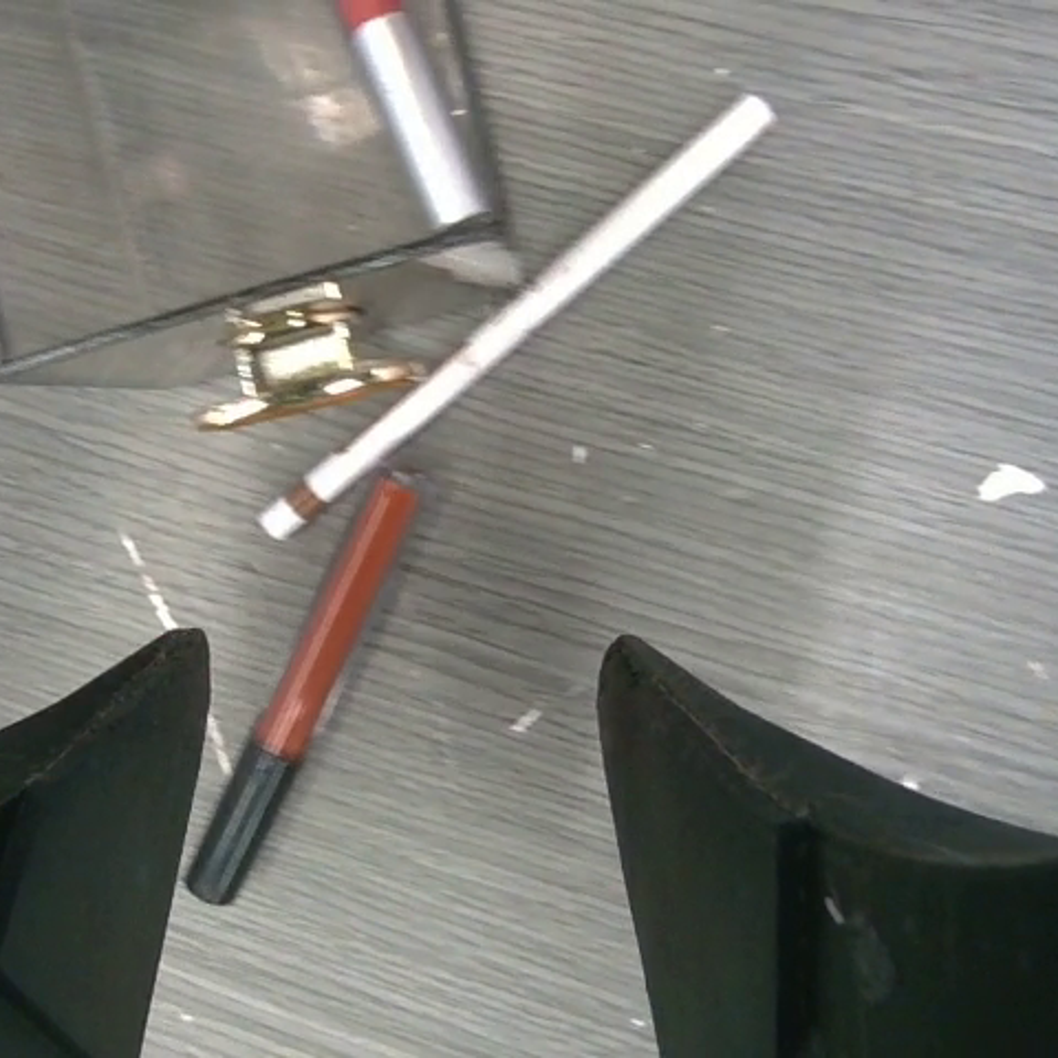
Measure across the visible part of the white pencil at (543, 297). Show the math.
True size ~ 13.1 cm
Edges: (269, 535), (765, 105)
Apparent size = sqrt((765 - 269)**2 + (535 - 105)**2) = 656 px
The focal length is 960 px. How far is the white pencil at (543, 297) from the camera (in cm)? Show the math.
Distance from the camera = focal length * true size / apparent size = 960 * 13.1 / 656 = 19.2 cm
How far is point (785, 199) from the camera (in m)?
0.184
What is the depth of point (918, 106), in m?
0.178
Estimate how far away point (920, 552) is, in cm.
18.7
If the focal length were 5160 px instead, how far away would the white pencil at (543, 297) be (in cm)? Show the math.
Distance from the camera = focal length * true size / apparent size = 5160 * 13.1 / 656 = 103.0 cm
